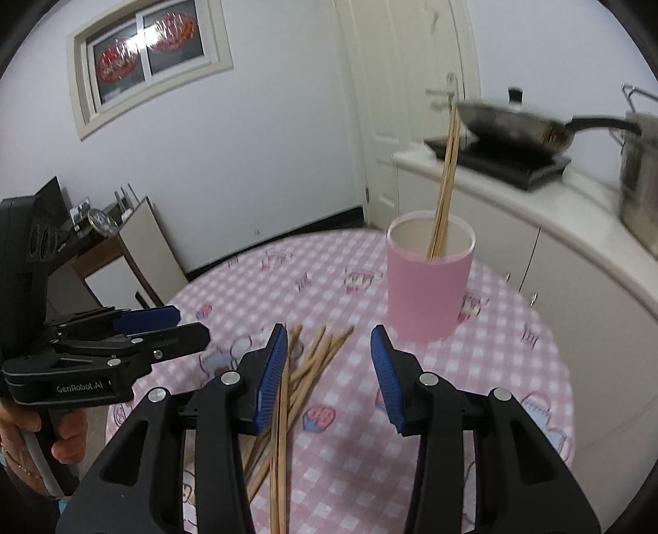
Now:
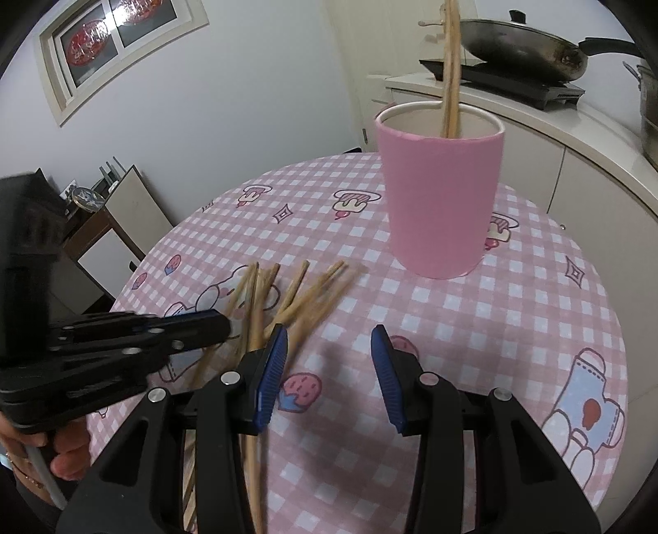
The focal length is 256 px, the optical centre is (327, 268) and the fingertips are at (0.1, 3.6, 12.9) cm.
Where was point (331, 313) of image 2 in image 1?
[343, 364]
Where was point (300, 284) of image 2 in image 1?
[319, 342]
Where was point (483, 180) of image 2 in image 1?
[456, 280]
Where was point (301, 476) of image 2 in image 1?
[319, 477]
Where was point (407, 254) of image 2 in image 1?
[400, 324]
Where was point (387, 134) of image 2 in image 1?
[393, 251]
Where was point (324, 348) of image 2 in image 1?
[337, 389]
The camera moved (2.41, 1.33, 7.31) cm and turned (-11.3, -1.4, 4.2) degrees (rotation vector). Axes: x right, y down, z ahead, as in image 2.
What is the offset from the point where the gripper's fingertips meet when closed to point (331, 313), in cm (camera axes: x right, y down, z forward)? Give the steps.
In image 1: (343, 364)
Lens distortion: too large to triangulate
Estimated depth ≈ 18.1 cm
Right of the camera = (x − centre x) × depth / focal length = (331 − 327) × 18.1 / 256 = 0.3 cm
Down from the camera = (y − centre y) × depth / focal length = (313 − 268) × 18.1 / 256 = 3.2 cm
From the fingertips = (right, down, depth) − fingertips = (0.3, 3.2, 18.1) − (0.1, 3.6, 12.9) = (0.2, -0.4, 5.2) cm
Is that point where the fingertips would close? no
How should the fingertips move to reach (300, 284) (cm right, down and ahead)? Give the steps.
In image 1: (319, 342)
Lens distortion: small
With the camera's turn undone = (319, 342) rotated by (11.3, 1.4, -4.2) degrees = (329, 290)
Disparity in x = 329 − 300 = 29 px
Pixels from centre = 329 − 327 = 2 px
Depth = (focal length × move right − pixels from centre × move ahead) / disparity = (256 × 2.41 − 2 × 7.31) / 29 = (616.96 − 14.62) / 29 = 602.34 / 29 = 20.8 cm
Right of the camera = (x − centre x) × depth / focal length = (300 − 327) × 20.8 / 256 = -2.2 cm
Down from the camera = (y − centre y) × depth / focal length = (284 − 268) × 20.8 / 256 = 1.3 cm
From the fingertips = (right, down, depth) − fingertips = (-2.2, 1.3, 20.8) − (0.1, 3.6, 12.9) = (-2.3, -2.3, 7.9) cm
Is that point where the fingertips would close? no
